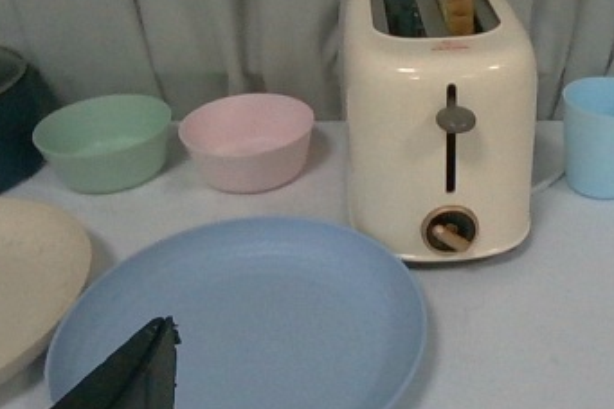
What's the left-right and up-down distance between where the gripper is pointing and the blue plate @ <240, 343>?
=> 98 mm left and 258 mm down
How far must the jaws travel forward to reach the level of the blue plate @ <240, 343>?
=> 260 mm
